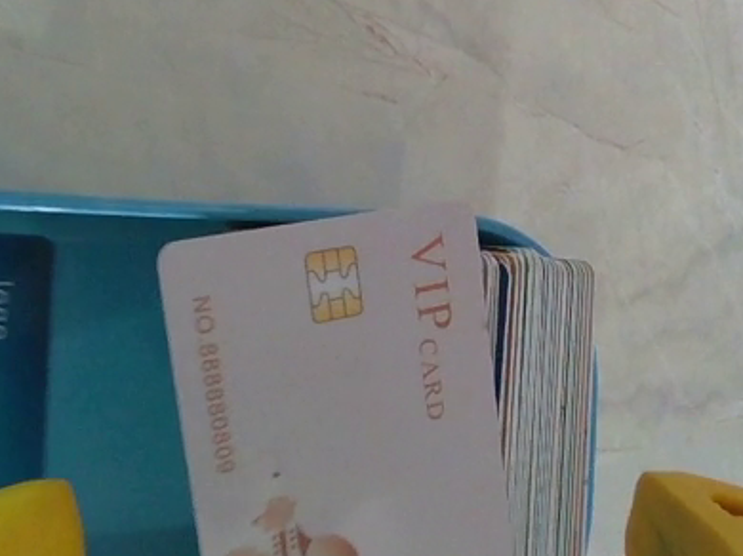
Q: Tell me the sideways distance I'd have to cover to line up with the blue tray at pixel (113, 408). Answer in m.
A: 0.05 meters left
Q: Along the gripper's pointing direction, would the blue tray at pixel (113, 408) lie beyond a 0.03 meters advance?
A: yes
Q: Current distance from fingertips to the vip card at pixel (351, 444)? Answer in m.
A: approx. 0.03 meters
